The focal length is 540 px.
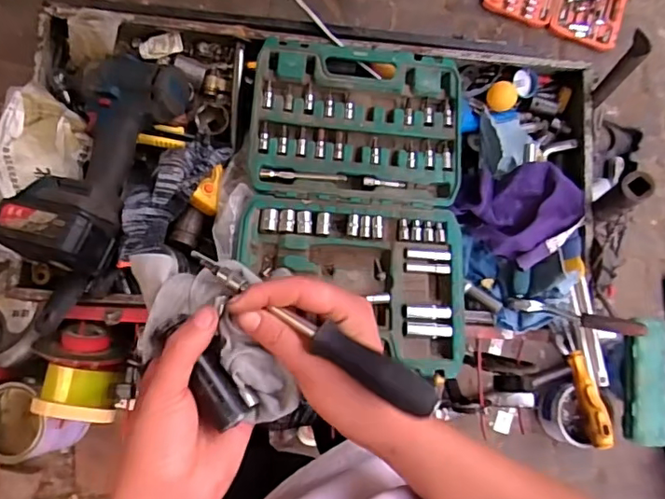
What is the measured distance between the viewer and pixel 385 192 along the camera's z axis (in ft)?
2.052

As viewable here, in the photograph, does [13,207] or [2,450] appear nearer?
[13,207]

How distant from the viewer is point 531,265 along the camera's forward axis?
2.096ft

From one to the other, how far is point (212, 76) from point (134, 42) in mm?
106

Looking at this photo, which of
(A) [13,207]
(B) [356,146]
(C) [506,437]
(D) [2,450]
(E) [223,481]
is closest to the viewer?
(E) [223,481]

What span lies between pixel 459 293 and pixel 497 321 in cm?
8.8

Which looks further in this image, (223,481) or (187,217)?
(187,217)

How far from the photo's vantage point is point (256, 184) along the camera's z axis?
0.610m

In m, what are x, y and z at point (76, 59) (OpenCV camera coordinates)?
(-0.304, -0.226, 0.647)

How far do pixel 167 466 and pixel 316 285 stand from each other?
0.136 m

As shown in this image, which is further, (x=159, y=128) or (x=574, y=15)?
(x=574, y=15)

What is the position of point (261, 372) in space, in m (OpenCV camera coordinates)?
(-0.045, 0.079, 0.348)

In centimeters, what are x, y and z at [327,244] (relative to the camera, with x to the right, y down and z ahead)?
(-0.5, -0.5, 60.9)

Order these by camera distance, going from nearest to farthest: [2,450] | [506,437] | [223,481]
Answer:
[223,481]
[2,450]
[506,437]

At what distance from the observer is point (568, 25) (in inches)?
54.35

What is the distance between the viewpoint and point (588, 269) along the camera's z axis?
2.188 ft

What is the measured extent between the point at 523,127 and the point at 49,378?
65.5cm

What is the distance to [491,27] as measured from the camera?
1411mm

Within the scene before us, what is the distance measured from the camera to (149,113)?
0.596 m

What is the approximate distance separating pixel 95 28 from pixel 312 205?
0.313 m

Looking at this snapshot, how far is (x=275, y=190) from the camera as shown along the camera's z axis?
0.613 meters

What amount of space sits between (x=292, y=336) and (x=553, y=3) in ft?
4.528

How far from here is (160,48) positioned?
0.671 meters
